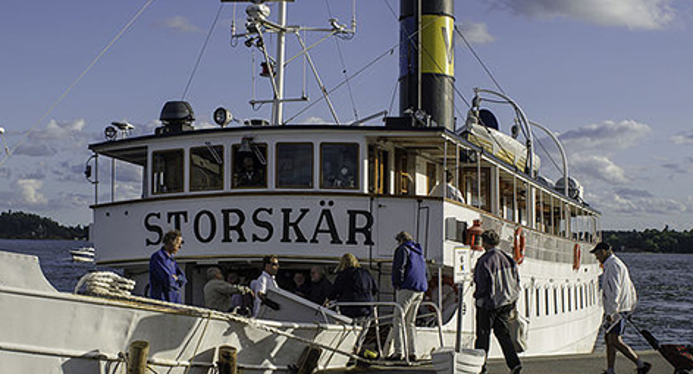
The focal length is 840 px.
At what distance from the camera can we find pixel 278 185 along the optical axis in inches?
483

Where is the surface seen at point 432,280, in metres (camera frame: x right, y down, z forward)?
(1.33, 1.46, 13.11)

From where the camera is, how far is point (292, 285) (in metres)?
13.0

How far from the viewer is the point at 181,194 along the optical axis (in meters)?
12.3

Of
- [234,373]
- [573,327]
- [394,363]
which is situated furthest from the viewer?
[573,327]

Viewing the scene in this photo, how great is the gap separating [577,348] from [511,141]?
7.04m

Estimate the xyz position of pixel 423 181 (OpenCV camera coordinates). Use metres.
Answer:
(1.36, -0.10, 15.05)

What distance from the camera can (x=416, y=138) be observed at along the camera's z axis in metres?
12.9

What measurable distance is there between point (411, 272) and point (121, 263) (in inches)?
188

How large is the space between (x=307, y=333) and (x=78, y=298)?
125 inches

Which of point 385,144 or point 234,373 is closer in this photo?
point 234,373

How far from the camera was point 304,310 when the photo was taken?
10.4 metres

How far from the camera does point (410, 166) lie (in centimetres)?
1456

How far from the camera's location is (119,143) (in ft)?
43.8

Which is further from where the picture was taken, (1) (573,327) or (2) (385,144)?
(1) (573,327)

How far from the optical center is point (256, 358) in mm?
9114

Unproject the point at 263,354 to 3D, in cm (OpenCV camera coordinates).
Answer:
(-91, 185, 920)

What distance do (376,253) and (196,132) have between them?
3288 millimetres

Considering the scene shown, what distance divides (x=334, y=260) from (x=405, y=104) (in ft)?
22.0

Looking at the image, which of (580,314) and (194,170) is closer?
(194,170)

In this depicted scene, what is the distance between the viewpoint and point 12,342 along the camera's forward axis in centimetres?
711

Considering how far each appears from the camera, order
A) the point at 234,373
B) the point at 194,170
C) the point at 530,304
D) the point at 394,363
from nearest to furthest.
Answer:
1. the point at 234,373
2. the point at 394,363
3. the point at 194,170
4. the point at 530,304

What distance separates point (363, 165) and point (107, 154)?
452 cm
